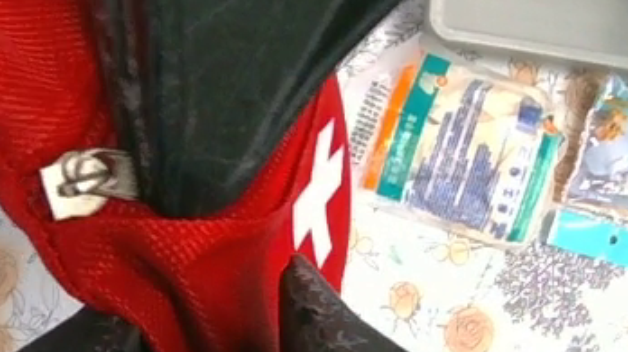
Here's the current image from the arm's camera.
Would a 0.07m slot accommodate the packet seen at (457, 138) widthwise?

no

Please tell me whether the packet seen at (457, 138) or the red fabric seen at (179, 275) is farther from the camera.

the packet

